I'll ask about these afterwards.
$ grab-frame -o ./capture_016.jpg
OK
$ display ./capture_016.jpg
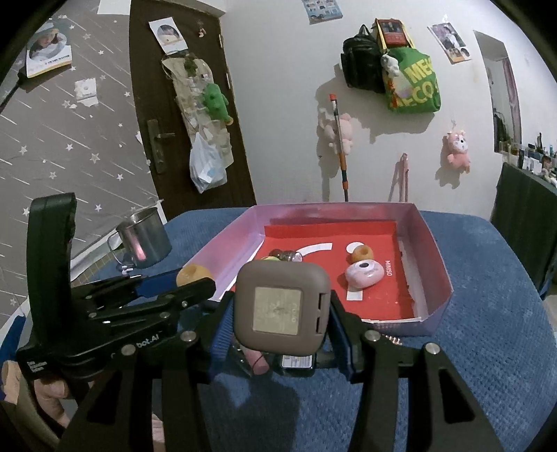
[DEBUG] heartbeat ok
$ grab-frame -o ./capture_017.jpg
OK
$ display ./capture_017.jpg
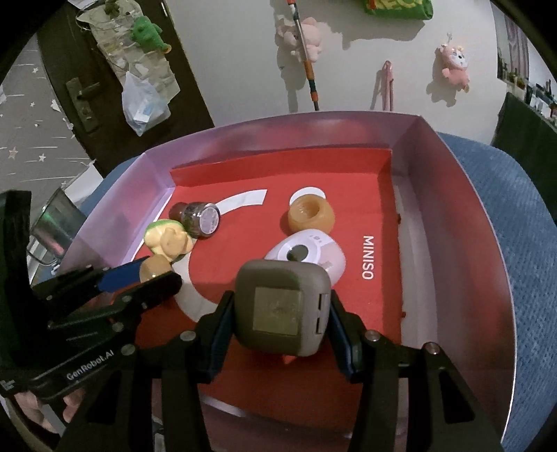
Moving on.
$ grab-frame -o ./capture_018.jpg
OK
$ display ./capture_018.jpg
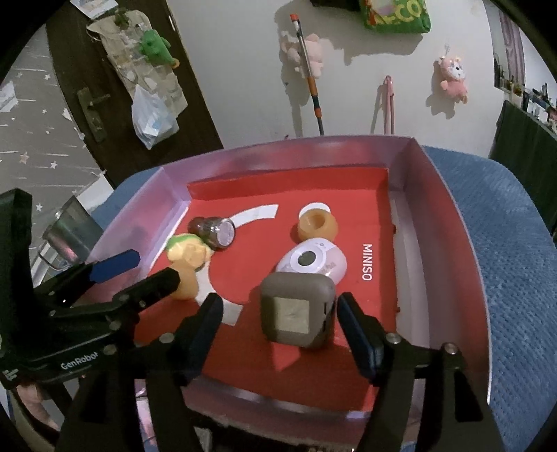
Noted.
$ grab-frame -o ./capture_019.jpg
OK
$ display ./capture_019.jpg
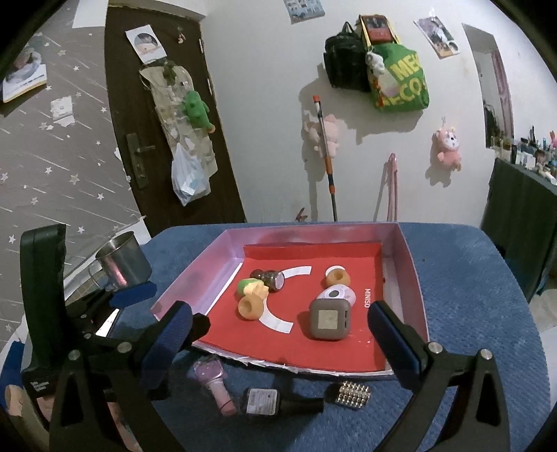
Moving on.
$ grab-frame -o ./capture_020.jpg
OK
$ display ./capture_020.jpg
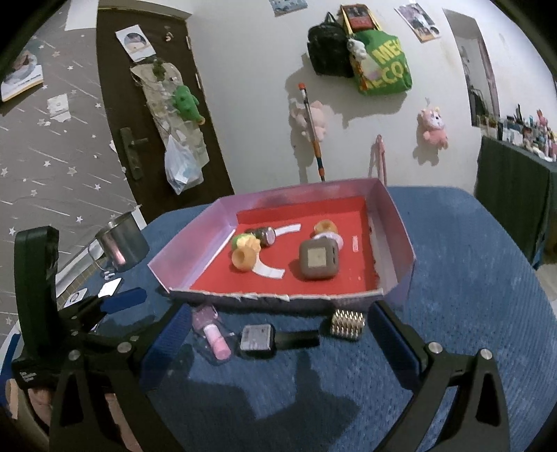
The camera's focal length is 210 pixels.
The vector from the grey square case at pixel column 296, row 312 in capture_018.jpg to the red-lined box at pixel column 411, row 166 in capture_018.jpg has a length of 6.5 inches.
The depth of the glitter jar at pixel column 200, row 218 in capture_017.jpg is 6.9 inches.
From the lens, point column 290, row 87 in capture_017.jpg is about 36.4 inches away.
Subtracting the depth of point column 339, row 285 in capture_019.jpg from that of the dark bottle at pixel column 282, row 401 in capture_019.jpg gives -4.5 inches.
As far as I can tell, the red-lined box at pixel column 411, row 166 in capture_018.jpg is 6.5 inches from the camera.
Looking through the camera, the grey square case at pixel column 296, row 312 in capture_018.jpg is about 4.8 inches away.
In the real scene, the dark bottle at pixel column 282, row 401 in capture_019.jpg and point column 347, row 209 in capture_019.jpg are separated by 51.7 inches, point to point.
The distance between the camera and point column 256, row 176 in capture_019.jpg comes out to 56.4 inches.
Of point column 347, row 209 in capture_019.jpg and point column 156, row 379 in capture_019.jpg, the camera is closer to point column 156, row 379 in capture_019.jpg.
